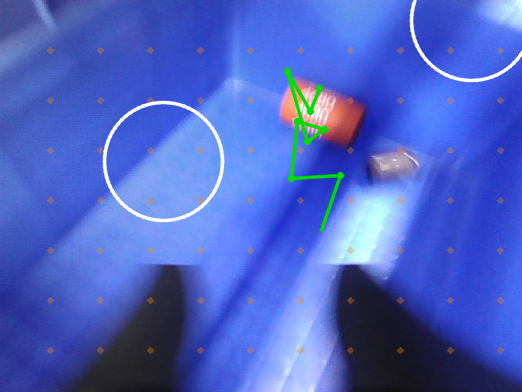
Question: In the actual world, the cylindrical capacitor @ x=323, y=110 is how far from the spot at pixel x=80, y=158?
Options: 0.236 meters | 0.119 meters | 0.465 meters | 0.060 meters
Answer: 0.236 meters

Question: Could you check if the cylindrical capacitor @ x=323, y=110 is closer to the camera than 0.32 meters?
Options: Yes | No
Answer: No

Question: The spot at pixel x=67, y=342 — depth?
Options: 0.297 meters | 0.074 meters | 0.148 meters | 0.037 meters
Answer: 0.297 meters

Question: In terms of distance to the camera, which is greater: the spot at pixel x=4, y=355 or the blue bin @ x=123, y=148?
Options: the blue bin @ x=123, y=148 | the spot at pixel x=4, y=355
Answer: the blue bin @ x=123, y=148

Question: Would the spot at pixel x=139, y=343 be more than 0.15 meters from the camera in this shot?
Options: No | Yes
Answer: No

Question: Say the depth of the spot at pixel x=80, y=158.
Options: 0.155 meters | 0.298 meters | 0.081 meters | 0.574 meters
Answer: 0.298 meters

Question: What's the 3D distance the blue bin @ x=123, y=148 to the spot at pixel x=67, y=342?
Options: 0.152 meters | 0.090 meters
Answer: 0.152 meters

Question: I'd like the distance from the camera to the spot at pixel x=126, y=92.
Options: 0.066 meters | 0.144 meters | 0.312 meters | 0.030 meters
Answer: 0.312 meters

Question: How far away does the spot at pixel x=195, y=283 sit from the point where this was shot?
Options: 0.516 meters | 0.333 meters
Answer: 0.333 meters

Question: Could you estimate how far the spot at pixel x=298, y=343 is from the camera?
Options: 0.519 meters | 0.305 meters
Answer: 0.305 meters

